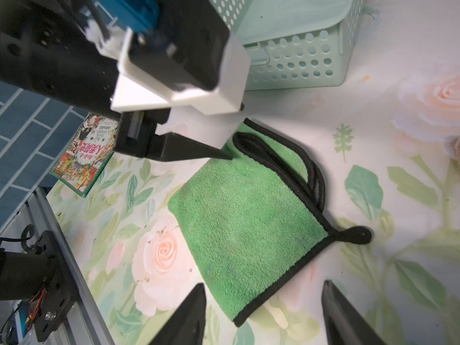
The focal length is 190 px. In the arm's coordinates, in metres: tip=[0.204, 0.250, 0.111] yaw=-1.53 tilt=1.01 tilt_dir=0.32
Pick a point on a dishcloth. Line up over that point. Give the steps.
Dishcloth: pixel (247, 209)
Going straight down, the gripper lands at: (303, 288)
Gap right in the image ≈ -0.048 m
Gap up in the image ≈ 0.070 m
Image right, in the arm's axes = (cos(yaw), sin(yaw)) = (cos(-1.53), sin(-1.53)) = (0.041, -0.999)
Image up, in the arm's axes = (-sin(yaw), cos(yaw)) = (0.999, 0.041)
Move = gap right × image right + gap up × image up = -0.048 × (0.041, -0.999) + 0.070 × (0.999, 0.041) = (0.068, 0.051) m
Target = tip + move = (0.204, 0.250) + (0.068, 0.051) = (0.272, 0.301) m
Distance to move = √(0.068² + 0.051²) = 0.085 m
Lined up already (within 0.02 m)? 0.085 ≥ 0.02, so no
